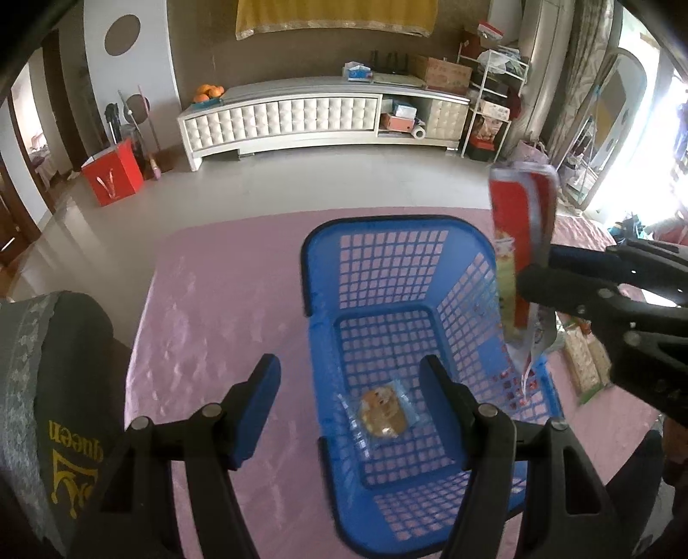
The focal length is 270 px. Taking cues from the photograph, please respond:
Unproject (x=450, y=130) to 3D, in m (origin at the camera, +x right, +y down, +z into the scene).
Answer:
(0.665, -1.009, 1.378)

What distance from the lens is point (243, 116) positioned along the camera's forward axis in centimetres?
111.0

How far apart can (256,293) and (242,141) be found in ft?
4.286

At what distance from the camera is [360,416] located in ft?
0.780

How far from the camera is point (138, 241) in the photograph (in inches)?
38.66

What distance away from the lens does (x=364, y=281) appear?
288 mm

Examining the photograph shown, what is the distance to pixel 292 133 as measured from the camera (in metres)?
1.273

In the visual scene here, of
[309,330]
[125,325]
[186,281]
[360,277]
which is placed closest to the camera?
[309,330]

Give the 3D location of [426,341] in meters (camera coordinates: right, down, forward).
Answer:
(0.096, 0.064, 0.304)

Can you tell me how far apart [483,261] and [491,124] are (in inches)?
65.65

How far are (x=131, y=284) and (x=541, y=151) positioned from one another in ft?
8.170

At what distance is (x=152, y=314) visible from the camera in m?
0.304

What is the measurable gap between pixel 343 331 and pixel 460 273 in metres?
0.149

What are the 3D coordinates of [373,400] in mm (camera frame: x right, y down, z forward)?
(26, 108, 238)

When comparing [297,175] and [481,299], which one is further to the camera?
[297,175]

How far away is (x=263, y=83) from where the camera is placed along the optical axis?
115.3 cm

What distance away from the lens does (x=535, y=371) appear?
163mm

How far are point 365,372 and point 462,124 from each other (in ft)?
5.641

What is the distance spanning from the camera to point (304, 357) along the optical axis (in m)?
0.289

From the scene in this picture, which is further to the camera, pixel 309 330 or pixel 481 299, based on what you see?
pixel 481 299

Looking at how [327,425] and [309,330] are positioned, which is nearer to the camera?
[327,425]

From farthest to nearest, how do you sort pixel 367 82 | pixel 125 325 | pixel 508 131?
pixel 508 131
pixel 367 82
pixel 125 325
